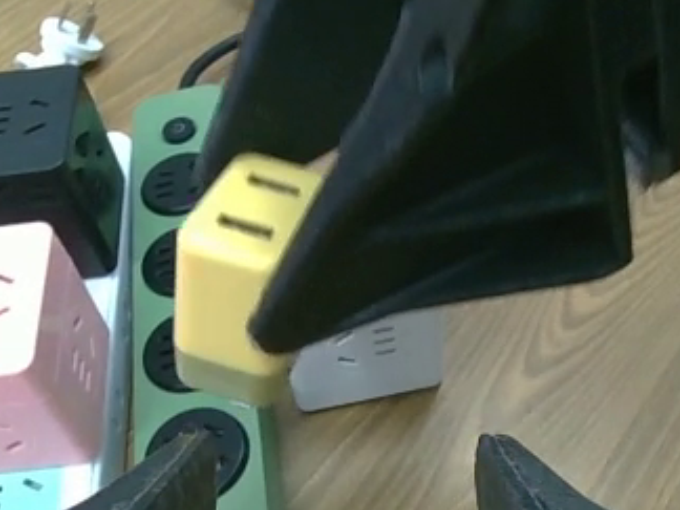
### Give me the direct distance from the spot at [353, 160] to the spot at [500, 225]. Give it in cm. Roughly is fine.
3 centimeters

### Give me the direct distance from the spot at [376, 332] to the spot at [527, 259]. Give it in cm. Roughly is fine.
13 centimeters

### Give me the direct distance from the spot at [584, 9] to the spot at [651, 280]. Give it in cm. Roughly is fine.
25 centimeters

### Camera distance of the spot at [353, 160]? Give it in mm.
149 millimeters

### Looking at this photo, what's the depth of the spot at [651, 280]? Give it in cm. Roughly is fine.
35 centimeters

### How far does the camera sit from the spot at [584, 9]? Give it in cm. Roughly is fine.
12 centimeters

